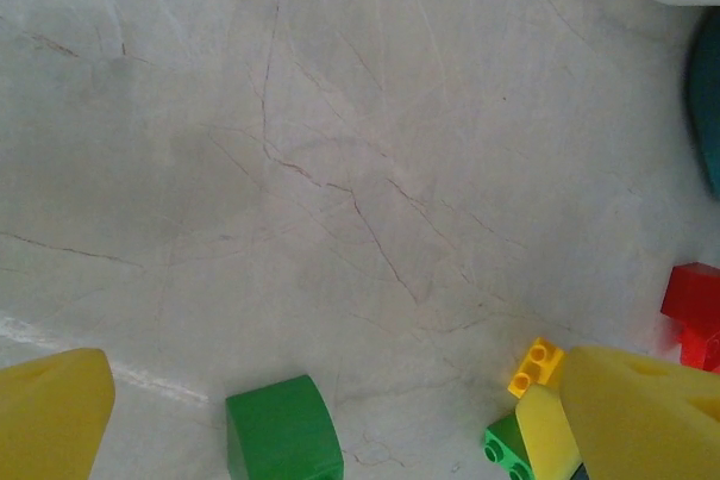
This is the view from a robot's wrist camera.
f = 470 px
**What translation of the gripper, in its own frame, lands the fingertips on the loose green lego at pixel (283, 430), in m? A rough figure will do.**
left by 0.02m; down by 0.06m; forward by 0.04m

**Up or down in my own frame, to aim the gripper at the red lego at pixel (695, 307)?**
down

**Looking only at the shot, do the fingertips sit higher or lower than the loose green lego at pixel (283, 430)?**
higher

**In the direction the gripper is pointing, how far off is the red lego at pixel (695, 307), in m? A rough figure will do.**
around 0.16m

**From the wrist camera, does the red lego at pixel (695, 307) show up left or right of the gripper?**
right

